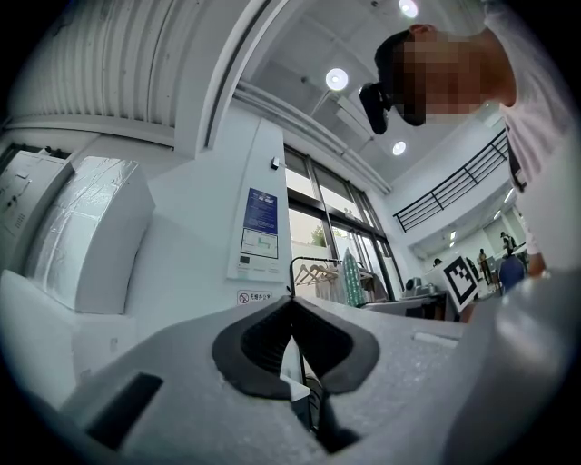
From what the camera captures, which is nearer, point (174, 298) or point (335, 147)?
point (174, 298)

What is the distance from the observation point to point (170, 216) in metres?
0.77

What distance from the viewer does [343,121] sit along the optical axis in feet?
10.61

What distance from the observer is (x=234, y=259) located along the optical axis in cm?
87.2

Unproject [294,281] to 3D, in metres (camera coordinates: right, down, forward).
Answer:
(0.029, 0.424, 1.079)

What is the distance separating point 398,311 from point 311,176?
3251 millimetres

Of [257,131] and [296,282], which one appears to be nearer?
[296,282]

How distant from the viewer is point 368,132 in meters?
3.46

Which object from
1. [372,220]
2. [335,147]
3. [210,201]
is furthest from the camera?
[372,220]

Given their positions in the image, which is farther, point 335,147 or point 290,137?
point 335,147

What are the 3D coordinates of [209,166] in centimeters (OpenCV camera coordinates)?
(-79.7, -62.2, 115.1)

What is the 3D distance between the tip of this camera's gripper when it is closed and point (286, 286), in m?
0.97

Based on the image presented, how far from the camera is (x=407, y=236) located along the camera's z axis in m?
4.17

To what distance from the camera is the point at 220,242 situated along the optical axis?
2.969 ft

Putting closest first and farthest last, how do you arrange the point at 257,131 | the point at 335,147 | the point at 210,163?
the point at 210,163, the point at 257,131, the point at 335,147

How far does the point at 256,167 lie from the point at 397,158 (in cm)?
558.3

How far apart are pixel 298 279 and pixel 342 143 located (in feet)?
12.96

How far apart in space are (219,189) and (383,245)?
168.64 inches

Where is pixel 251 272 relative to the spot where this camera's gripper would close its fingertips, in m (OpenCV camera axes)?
(-0.280, 0.236, 0.778)

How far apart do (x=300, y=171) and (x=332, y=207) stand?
1.20 meters

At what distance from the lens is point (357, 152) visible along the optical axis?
400.6 cm

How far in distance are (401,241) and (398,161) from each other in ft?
10.23

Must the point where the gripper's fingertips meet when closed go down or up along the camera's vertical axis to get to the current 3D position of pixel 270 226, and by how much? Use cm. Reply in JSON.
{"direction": "up", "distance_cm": 8.6}

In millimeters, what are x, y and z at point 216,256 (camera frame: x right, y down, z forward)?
(-502, 177, 849)

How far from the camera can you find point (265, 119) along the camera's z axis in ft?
8.39

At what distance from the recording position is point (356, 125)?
10.889ft

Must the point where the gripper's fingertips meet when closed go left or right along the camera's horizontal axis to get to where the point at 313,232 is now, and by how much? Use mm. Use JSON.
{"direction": "right", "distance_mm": 342}
